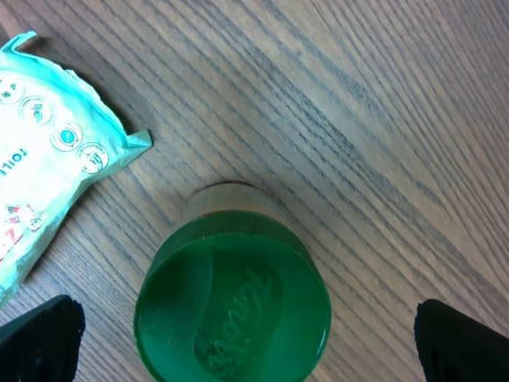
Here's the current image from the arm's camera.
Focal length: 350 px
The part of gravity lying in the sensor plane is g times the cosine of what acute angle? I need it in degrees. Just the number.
78

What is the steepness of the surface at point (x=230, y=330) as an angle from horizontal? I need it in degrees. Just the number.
4

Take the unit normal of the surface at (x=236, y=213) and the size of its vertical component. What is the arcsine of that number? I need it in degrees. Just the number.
3

